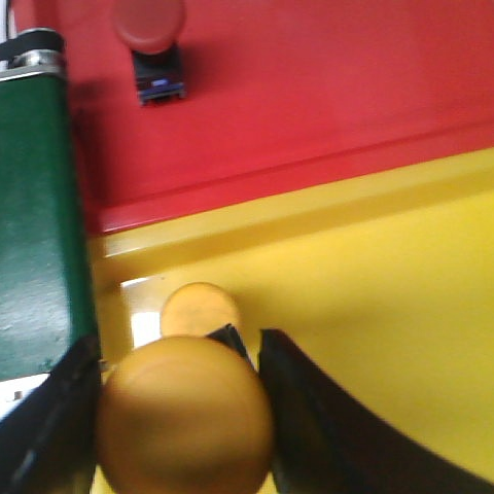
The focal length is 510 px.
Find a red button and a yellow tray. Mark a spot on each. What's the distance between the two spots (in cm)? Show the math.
Red button: at (148, 25), depth ≈ 26.0 cm
Yellow tray: at (381, 268), depth ≈ 30.8 cm
Difference in the image plane ≈ 18.7 cm
Depth difference = 30.8 − 26.0 = 4.8 cm
Distance = √(difference in the image plane² + depth difference²) = √(18.7² + 4.8²) = 19.3 cm
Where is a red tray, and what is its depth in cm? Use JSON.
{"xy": [313, 92], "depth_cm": 33.2}
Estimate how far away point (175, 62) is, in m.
0.295
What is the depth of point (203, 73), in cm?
33.7
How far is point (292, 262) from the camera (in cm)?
31.0
